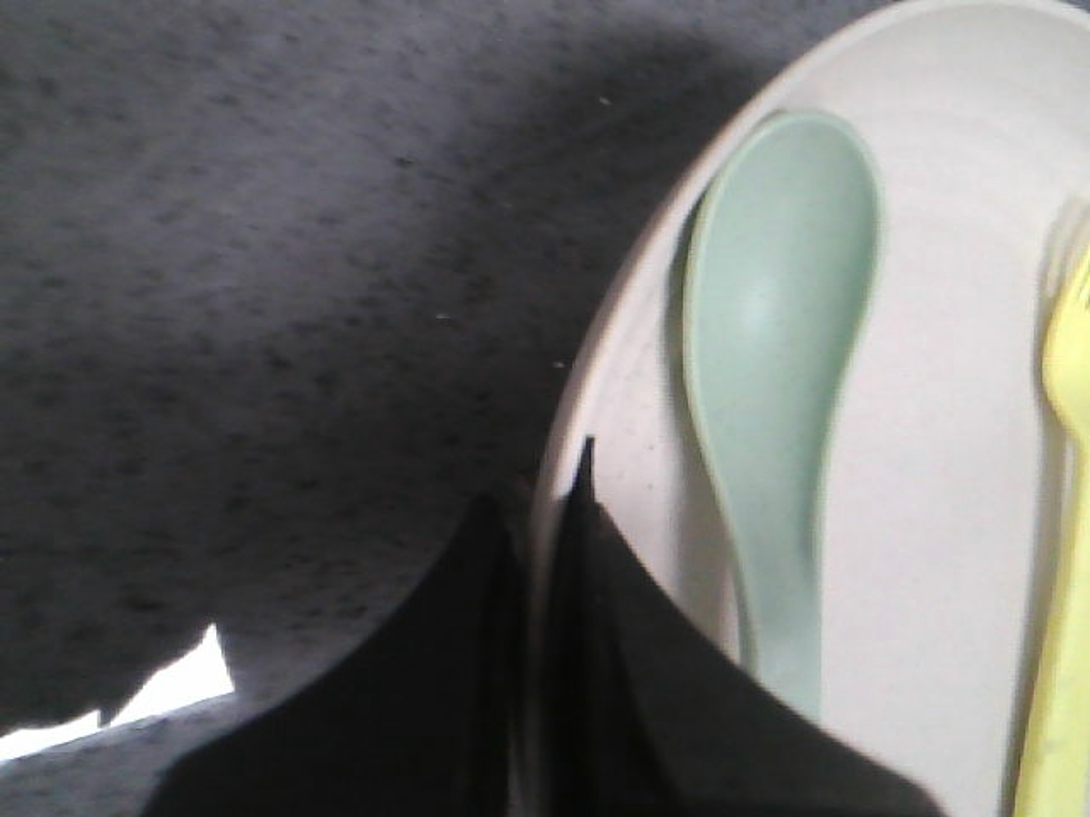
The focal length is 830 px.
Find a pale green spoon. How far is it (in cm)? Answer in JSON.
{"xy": [775, 358], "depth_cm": 16.4}
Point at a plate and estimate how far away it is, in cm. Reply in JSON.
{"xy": [954, 443], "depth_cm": 19.3}
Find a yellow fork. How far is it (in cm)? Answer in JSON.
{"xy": [1065, 513], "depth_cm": 21.5}
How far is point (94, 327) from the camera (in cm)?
15.2
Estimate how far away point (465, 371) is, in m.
0.195
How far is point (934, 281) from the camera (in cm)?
18.6
